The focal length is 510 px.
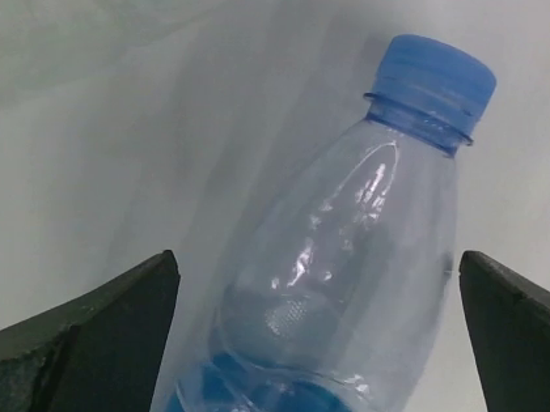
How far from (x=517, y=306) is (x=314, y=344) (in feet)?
0.21

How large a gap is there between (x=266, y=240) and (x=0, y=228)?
0.09 m

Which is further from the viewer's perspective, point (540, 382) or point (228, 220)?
point (228, 220)

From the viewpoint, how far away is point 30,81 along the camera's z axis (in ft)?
0.55

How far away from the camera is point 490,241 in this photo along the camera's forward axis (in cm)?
18.1

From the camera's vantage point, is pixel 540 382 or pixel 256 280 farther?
pixel 256 280

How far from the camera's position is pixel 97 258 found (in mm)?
178

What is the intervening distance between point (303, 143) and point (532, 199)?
0.283 feet

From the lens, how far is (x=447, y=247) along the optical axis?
17.6cm

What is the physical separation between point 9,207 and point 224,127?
0.245 feet

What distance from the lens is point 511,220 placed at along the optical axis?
17.9cm

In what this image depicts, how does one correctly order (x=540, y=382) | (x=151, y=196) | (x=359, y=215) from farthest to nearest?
(x=151, y=196) > (x=359, y=215) > (x=540, y=382)

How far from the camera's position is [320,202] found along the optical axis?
159mm

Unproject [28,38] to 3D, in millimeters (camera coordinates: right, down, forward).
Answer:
(-73, -50, 158)

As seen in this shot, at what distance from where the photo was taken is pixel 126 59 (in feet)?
0.55

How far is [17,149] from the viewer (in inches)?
6.77

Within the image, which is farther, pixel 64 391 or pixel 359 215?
pixel 359 215

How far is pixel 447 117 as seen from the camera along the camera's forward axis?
14.4 centimetres

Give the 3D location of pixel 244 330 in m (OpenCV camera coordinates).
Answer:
(-0.009, 0.036, 0.151)

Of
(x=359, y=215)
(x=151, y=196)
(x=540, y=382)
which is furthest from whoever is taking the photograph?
(x=151, y=196)

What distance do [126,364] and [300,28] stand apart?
11.4 cm

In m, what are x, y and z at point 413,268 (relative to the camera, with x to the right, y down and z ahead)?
(0.045, 0.021, 0.164)
